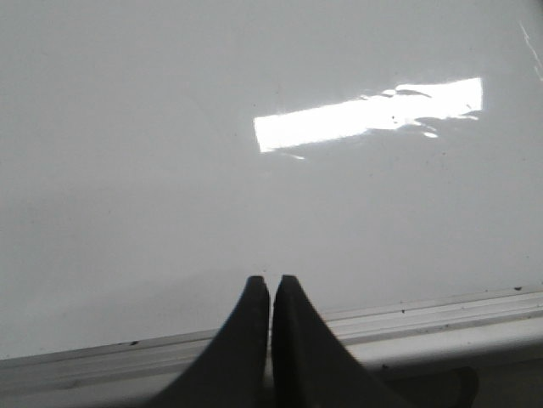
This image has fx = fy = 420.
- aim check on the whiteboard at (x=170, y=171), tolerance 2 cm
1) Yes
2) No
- 2) No
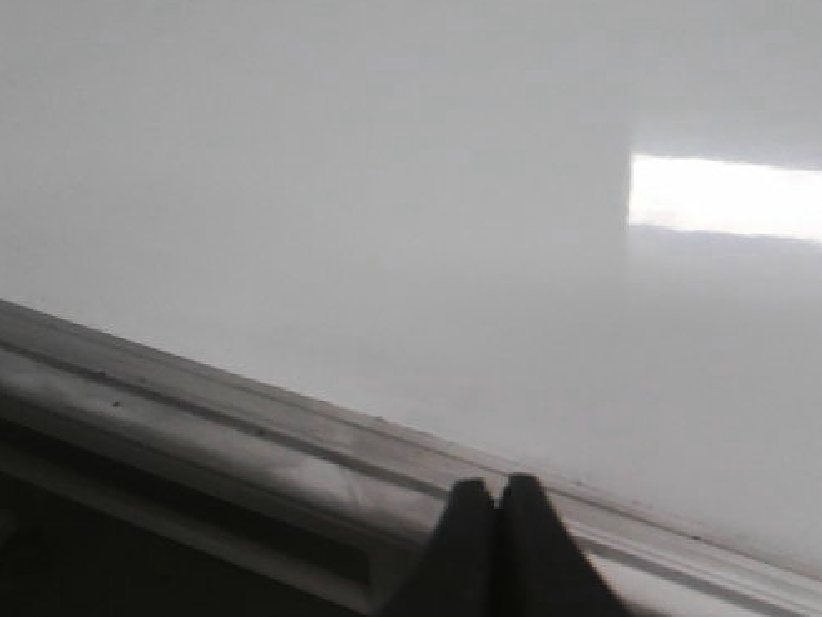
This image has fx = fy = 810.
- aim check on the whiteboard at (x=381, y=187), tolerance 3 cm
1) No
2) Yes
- 1) No
